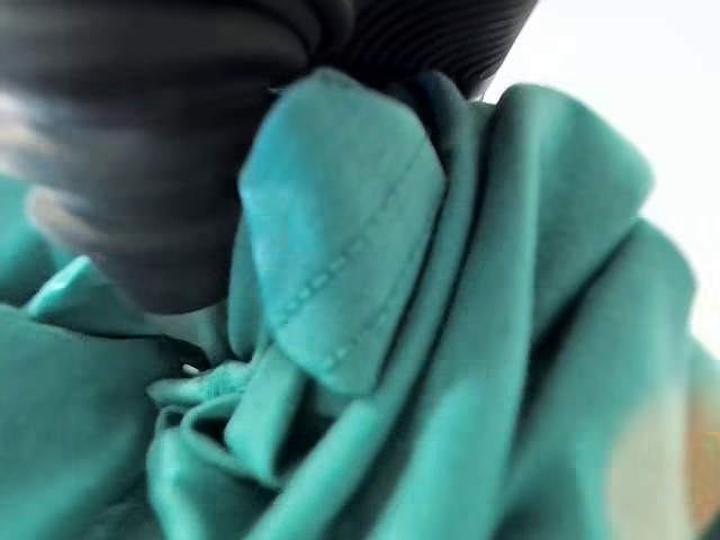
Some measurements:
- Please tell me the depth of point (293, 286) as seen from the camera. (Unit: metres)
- about 0.063 metres
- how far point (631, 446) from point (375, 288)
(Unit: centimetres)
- about 5.5 centimetres
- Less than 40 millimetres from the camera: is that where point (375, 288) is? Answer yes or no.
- no
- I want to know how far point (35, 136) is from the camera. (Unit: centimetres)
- about 6.1 centimetres
